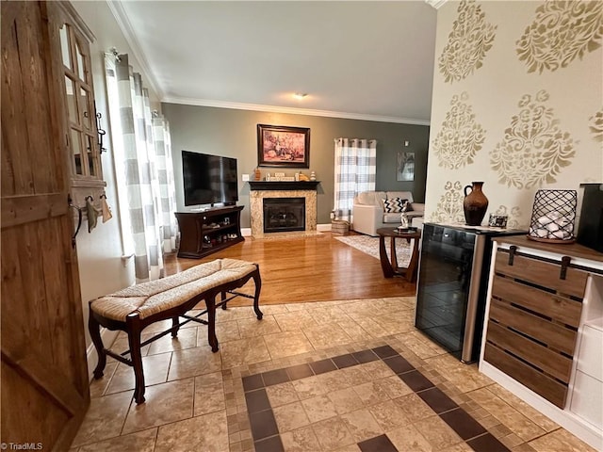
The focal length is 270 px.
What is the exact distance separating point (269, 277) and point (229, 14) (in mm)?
2652

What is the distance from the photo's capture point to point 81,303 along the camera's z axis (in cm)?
136

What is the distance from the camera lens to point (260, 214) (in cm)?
561

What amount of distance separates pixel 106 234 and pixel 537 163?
284cm

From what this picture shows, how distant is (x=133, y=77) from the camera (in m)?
2.65

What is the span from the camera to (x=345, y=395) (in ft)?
4.68

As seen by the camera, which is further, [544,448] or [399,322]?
[399,322]

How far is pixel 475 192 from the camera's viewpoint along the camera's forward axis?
5.67 ft

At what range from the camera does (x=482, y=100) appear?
5.93 ft

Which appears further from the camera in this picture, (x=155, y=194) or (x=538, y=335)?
(x=155, y=194)

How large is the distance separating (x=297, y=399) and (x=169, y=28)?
3380 millimetres

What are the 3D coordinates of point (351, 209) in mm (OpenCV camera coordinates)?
(1169, -382, 6258)

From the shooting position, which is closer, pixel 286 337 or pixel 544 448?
pixel 544 448

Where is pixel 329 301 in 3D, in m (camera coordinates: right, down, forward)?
(0.26, 0.72, 2.55)

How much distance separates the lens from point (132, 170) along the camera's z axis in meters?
2.29

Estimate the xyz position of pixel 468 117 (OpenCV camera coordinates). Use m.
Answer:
(1.18, -0.77, 1.91)

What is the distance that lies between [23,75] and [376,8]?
2531 millimetres

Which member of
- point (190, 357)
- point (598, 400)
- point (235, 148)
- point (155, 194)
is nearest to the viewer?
point (598, 400)

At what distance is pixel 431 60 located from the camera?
10.8 feet

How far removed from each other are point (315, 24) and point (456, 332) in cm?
288

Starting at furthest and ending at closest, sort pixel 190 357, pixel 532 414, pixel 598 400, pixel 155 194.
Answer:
pixel 155 194 > pixel 190 357 > pixel 532 414 > pixel 598 400

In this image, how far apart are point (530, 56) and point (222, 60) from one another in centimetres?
312

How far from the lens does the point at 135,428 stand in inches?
48.5
